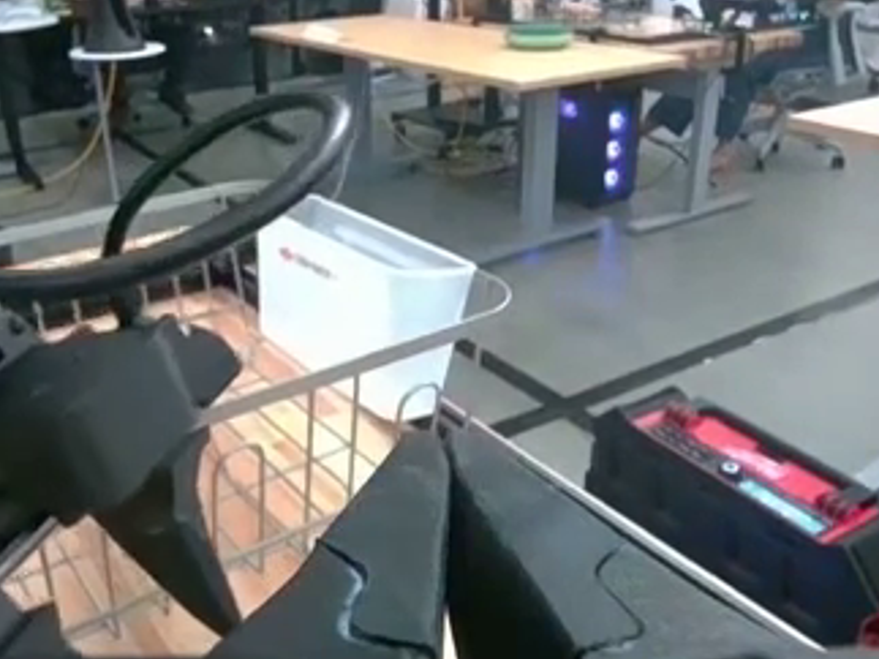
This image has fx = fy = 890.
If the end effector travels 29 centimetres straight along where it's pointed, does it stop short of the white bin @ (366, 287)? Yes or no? Yes.
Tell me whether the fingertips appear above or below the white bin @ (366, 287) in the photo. Below.
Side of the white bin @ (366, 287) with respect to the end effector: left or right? Left.
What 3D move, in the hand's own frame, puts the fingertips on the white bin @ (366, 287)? 2.1 centimetres left, 11.5 centimetres down, 40.7 centimetres forward.
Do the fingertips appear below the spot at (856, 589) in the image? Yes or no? No.
